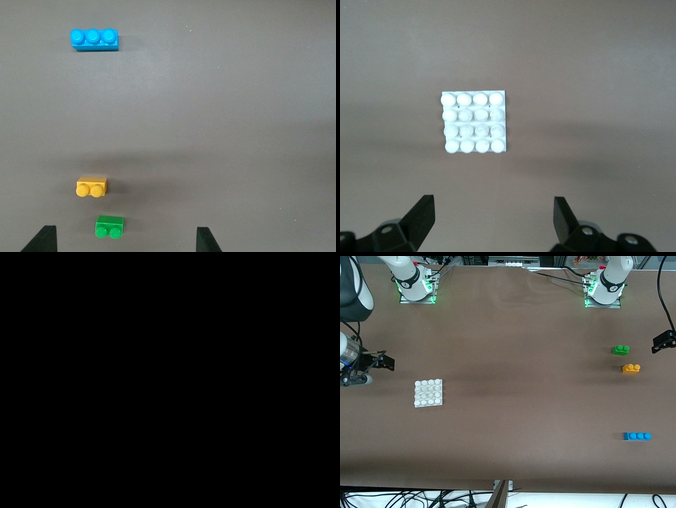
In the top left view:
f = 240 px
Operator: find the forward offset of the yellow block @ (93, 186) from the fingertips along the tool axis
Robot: Around 35.6 centimeters.
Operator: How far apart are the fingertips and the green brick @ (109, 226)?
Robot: Around 40.0 centimeters.
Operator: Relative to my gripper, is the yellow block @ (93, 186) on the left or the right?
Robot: Left.
